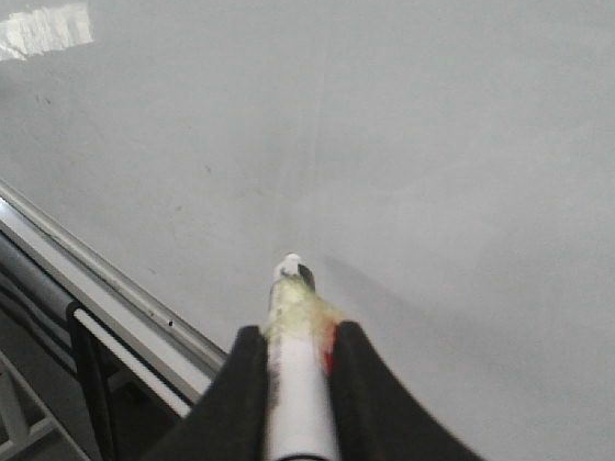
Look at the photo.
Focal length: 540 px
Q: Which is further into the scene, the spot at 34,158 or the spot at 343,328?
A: The spot at 34,158 is deeper.
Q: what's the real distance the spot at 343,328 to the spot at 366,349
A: I'd say 0.4 in.
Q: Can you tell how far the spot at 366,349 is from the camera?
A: The spot at 366,349 sits about 3.9 in away.
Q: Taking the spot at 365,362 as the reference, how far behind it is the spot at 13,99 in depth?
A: That's about 13.2 in.
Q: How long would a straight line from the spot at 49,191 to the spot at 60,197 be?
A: That's roughly 0.9 in.
